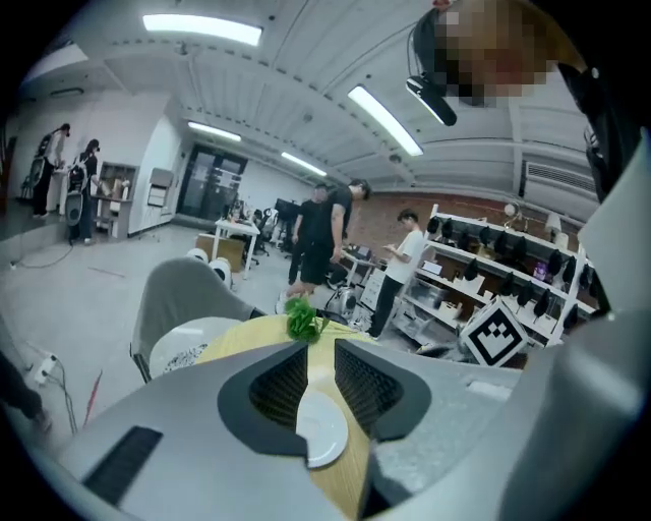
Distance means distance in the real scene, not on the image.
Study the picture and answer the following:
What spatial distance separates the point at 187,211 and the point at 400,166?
6517 millimetres

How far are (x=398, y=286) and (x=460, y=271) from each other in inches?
49.00

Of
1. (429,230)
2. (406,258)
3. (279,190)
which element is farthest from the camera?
(279,190)

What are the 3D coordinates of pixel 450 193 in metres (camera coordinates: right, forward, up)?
(2.365, 2.283, 1.315)

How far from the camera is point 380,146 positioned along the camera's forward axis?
2276mm

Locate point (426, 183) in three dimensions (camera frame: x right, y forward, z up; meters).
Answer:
(2.143, 2.675, 1.679)

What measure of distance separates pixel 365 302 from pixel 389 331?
30.61 inches

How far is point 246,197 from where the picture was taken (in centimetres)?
475.4

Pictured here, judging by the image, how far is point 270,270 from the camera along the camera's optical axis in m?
3.13

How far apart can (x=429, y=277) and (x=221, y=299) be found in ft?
7.87

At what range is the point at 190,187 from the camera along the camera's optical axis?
3948 mm

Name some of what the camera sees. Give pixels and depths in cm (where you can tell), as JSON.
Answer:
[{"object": "brick wall", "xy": [381, 220], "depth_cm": 361.7}, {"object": "white ribbed ceiling", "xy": [296, 92]}]

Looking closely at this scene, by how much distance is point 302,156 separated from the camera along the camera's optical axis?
3678 millimetres

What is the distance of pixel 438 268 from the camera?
2020 millimetres

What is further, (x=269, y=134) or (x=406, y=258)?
(x=269, y=134)

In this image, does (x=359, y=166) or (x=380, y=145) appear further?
(x=359, y=166)

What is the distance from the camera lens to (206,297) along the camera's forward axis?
0.55 metres

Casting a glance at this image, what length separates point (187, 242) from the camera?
282.8 centimetres
